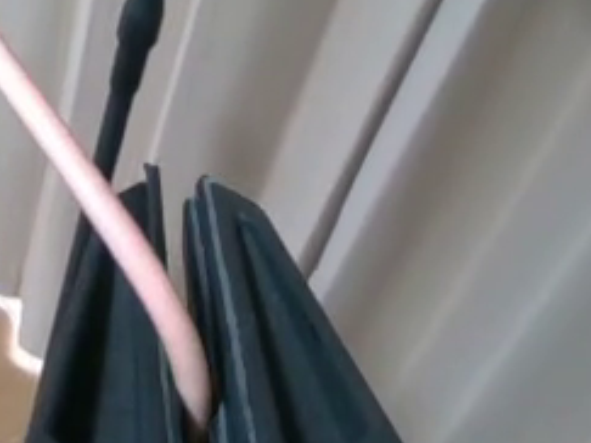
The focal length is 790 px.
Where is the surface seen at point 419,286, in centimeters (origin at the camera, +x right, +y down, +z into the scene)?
(10.9, 6.0, 76.5)

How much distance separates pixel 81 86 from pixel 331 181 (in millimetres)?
327

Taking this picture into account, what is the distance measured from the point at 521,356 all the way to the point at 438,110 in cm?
22.7

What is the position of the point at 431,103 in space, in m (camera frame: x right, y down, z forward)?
(0.109, -0.097, 0.700)

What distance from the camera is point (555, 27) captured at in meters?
0.608

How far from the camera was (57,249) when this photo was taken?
3.601 feet

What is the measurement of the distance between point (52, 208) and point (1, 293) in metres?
0.301

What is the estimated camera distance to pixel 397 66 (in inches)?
27.51

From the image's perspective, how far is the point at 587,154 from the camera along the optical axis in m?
0.642

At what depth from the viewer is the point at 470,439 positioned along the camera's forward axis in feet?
2.655

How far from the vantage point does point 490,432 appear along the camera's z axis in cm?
79.1

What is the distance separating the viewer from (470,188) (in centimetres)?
69.8

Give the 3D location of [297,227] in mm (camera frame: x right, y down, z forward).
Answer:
(0, 7, 823)

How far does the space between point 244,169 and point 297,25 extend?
6.77 inches

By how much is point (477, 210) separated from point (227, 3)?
0.298 meters

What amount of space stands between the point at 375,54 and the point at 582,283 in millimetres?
244

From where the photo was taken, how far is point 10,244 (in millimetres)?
1188

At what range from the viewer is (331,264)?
2.727 feet
